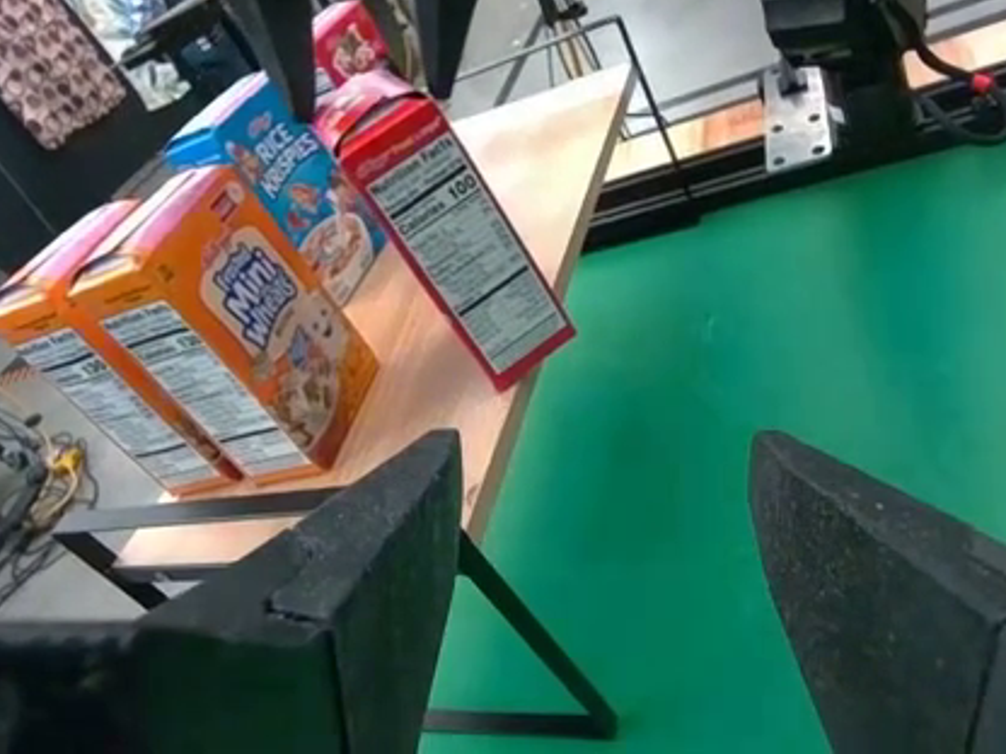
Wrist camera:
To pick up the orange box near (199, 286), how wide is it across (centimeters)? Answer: Approx. 8.0cm.
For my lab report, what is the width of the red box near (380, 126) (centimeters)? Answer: Approx. 4.0cm.
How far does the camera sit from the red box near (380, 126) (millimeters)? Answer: Approx. 272mm.
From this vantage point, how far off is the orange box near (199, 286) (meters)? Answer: Approx. 0.298m.
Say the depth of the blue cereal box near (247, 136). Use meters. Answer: Approx. 0.415m.
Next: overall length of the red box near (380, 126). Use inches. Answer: Approx. 5.2in.
